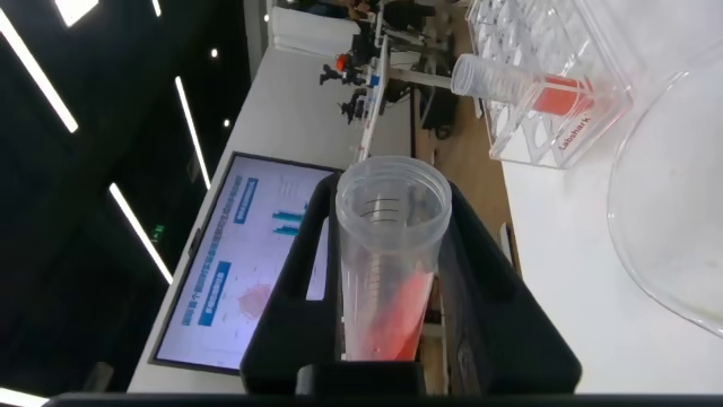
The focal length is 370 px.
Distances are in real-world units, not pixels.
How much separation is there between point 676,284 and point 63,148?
14.298 ft

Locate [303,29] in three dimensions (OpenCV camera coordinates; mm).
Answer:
(-637, -2105, 4439)

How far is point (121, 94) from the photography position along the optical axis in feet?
12.638

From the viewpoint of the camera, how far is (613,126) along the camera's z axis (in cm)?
27.9

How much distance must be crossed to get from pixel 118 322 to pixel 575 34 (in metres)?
5.089

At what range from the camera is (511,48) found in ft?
1.203

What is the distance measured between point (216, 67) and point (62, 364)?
389.8 cm

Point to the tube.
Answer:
(389, 271)

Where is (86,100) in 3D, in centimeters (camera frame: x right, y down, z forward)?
(-263.0, -100.1, 353.1)

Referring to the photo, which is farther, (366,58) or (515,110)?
(366,58)

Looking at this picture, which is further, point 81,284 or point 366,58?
point 81,284

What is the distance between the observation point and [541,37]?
14.22 inches

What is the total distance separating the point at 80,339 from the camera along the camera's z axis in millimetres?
3782

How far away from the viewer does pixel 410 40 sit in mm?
3709

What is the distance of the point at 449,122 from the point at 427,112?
0.769 feet

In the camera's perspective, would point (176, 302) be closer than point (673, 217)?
No

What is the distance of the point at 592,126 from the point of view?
0.299 meters

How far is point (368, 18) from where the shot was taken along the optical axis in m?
3.626
